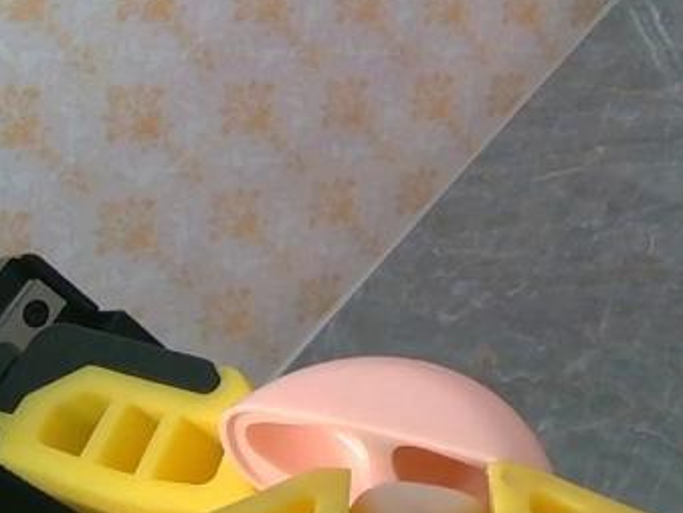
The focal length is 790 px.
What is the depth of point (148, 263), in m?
0.668
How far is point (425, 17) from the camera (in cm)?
75.8
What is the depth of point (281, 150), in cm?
71.0
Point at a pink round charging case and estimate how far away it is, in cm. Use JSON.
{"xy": [378, 417], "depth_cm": 9.9}
